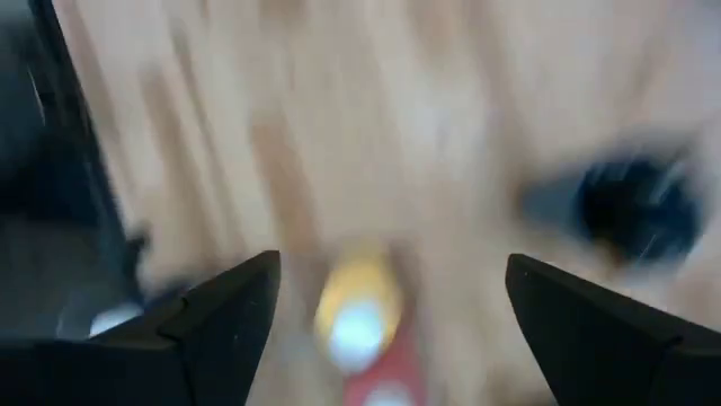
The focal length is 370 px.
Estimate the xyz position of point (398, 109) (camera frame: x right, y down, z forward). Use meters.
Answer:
(0.035, -0.088, 0.341)

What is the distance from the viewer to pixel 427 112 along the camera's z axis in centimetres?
34.1

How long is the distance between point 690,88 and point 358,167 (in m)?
0.315

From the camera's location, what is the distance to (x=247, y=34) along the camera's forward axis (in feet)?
1.111

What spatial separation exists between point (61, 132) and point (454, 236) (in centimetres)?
36.8

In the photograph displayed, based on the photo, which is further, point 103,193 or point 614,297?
point 103,193

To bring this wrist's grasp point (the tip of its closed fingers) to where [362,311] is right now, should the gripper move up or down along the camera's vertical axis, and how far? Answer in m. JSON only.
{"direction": "down", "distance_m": 0.041}

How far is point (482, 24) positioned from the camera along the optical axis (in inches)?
13.16

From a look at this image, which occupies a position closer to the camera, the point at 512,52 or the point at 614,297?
the point at 614,297

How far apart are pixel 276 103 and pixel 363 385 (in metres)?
0.286

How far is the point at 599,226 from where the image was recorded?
246 millimetres

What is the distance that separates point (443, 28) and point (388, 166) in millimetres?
136

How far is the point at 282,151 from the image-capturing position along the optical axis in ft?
1.134

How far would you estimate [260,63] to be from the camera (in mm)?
340

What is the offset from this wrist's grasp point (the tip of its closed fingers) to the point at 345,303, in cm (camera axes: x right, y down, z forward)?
(-1.9, 3.8, 10.0)

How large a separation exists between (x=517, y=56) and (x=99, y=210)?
0.426 meters

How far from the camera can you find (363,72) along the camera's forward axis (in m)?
0.339

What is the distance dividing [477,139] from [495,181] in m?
0.043

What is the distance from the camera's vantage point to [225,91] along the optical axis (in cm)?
34.3

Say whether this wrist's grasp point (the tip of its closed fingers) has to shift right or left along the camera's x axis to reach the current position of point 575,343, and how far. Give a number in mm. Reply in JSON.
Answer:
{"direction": "right", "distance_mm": 35}

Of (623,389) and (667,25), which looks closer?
(623,389)

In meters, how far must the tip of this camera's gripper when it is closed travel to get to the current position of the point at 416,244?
0.245

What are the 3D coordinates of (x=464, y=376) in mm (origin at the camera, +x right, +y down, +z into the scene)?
(102, 169, 358)

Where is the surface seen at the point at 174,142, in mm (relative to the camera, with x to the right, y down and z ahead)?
(-178, -59, 347)

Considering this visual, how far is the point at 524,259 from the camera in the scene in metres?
0.099
